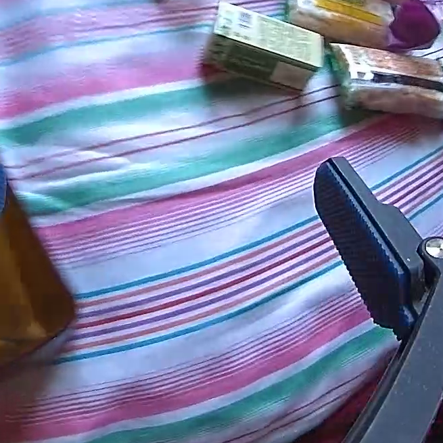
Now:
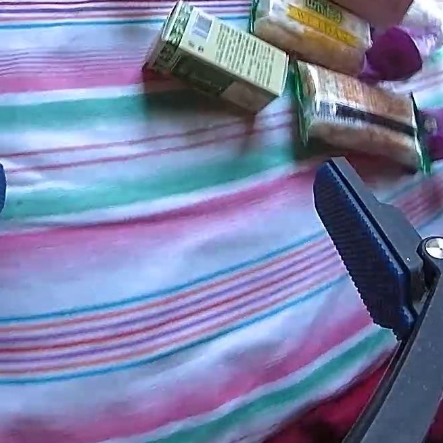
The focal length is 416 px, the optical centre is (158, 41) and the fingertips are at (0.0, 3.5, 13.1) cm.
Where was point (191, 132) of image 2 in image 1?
[249, 111]
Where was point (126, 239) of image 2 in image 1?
[205, 206]
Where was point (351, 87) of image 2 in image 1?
[381, 57]
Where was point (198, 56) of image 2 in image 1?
[245, 43]
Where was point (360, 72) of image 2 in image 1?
[387, 44]
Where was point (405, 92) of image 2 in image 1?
[432, 57]
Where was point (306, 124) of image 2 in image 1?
[347, 92]
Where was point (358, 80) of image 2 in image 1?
[386, 51]
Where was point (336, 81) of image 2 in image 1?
[367, 54]
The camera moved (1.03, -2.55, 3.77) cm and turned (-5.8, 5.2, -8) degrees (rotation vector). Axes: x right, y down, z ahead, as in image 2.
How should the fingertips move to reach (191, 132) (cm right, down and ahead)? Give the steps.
Match in image 1: (249, 111)
Lens distortion: small
With the camera's turn undone = (249, 111) rotated by (5.8, -5.2, 8) degrees = (202, 77)
Shift in y = 77 - 132 = -55 px
Pixels from centre = 77 - 41 = 36 px
Depth = (focal length * move down - pixels from centre * move ahead) / shift = (416 * (-2.55) - 36 * 3.77) / (-55) = (-1060.8 - 135.72) / (-55) = -1196.52 / (-55) = 21.8 cm
Right of the camera = (x - centre x) * depth / focal length = (191 - 158) * 21.8 / 416 = 1.7 cm
Down from the camera = (y - centre y) * depth / focal length = (132 - 41) * 21.8 / 416 = 4.8 cm
From the fingertips = (right, down, depth) - fingertips = (1.7, 4.8, 21.8) - (0.0, 3.5, 13.1) = (1.7, 1.3, 8.7) cm
If I closed now, would that point be between the fingertips? no
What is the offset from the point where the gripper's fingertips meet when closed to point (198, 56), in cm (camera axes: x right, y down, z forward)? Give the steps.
Match in image 1: (245, 43)
Lens distortion: small
With the camera's turn undone = (245, 43) rotated by (5.8, -5.2, 8) degrees = (208, 11)
Shift in y = 11 - 56 = -45 px
Pixels from centre = 11 - 41 = -30 px
Depth = (focal length * move down - pixels from centre * move ahead) / shift = (416 * (-2.55) - (-30) * 3.77) / (-45) = (-1060.8 - (-113.1)) / (-45) = -947.7 / (-45) = 21.1 cm
Right of the camera = (x - centre x) * depth / focal length = (198 - 158) * 21.1 / 416 = 2.0 cm
Down from the camera = (y - centre y) * depth / focal length = (56 - 41) * 21.1 / 416 = 0.8 cm
From the fingertips = (right, down, depth) - fingertips = (2.0, 0.8, 21.1) - (0.0, 3.5, 13.1) = (2.0, -2.7, 8.0) cm
If I closed now, would that point be between the fingertips? no
